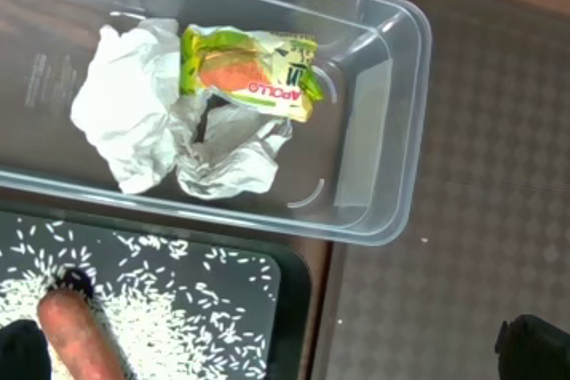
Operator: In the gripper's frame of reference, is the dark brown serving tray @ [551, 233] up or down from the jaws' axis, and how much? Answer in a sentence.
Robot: Move the gripper 15.0 centimeters down.
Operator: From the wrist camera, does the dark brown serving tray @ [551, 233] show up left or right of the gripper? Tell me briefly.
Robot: Right, as far as I can tell.
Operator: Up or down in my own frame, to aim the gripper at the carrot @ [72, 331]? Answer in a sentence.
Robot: Move the gripper down.
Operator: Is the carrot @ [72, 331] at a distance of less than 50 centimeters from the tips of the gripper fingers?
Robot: yes
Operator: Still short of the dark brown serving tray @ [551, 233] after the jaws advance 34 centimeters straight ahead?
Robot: no
